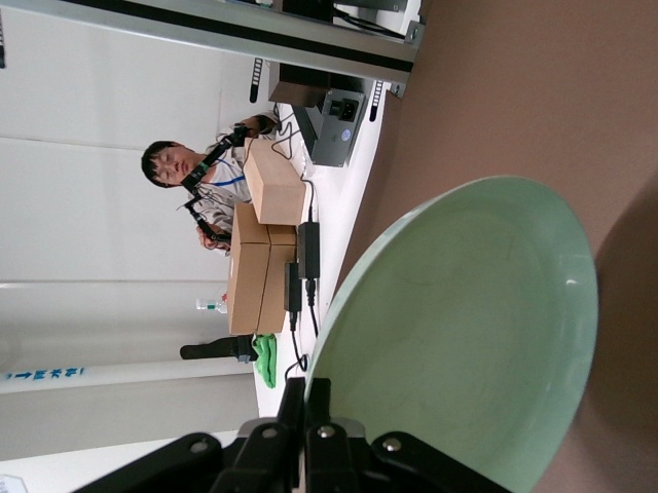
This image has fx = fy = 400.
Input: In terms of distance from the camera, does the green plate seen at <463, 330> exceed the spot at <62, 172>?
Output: no
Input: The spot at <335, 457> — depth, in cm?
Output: 10.0 centimeters
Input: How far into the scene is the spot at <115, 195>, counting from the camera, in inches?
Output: 80.9 inches
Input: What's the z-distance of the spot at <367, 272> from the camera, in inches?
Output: 5.8 inches
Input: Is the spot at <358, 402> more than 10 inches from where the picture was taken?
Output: no
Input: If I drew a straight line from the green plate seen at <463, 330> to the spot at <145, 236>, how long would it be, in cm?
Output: 232.0 centimeters
